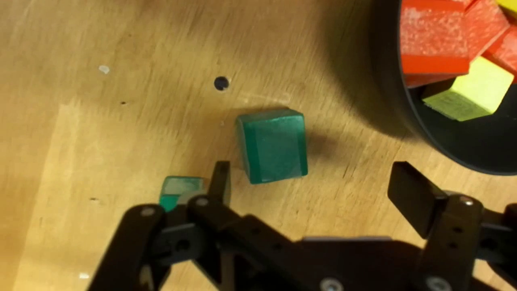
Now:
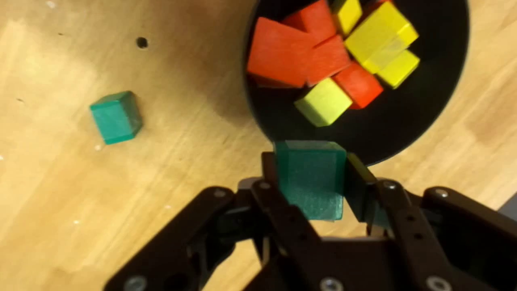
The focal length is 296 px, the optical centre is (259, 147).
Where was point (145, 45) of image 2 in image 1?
[226, 85]
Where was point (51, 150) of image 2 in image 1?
hidden
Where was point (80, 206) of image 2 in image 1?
out of view
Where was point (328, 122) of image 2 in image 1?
[490, 109]
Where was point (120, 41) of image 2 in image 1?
[196, 89]
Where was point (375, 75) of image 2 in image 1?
out of view
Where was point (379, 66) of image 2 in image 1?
out of view
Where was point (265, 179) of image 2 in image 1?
on the gripper
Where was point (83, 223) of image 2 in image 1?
out of view
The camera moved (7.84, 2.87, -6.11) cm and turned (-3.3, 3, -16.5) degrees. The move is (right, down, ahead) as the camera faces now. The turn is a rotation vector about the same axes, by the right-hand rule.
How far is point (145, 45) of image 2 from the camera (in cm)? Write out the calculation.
Same point in image 1: (226, 85)
Lens distortion: small
Without the rotation = (226, 85) rotated by (3.3, -3, 16.5) degrees = (232, 58)
Parallax in x = 232 − 145 = 87 px
Pixels from centre = 232 − 259 = -27 px
Depth = (focal length × move right − pixels from centre × move ahead) / parallax = (296 × 7.84 − (-27) × (-6.11)) / 87 = (2320.64 − 164.97) / 87 = 2155.67 / 87 = 24.8 cm
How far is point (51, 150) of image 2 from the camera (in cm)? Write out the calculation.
Same point in image 1: hidden, so can't triangulate
Depth by eye ≈ 26.8 cm
